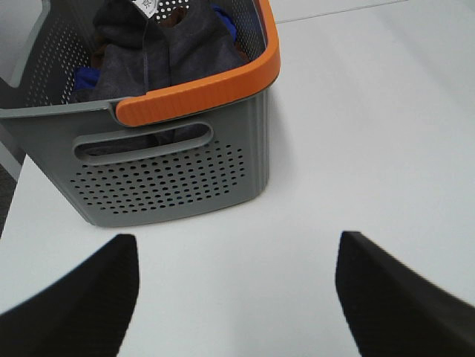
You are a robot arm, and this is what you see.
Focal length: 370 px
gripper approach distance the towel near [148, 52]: 416 millimeters
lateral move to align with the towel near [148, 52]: 112 millimeters left
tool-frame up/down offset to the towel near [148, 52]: 34 millimeters up
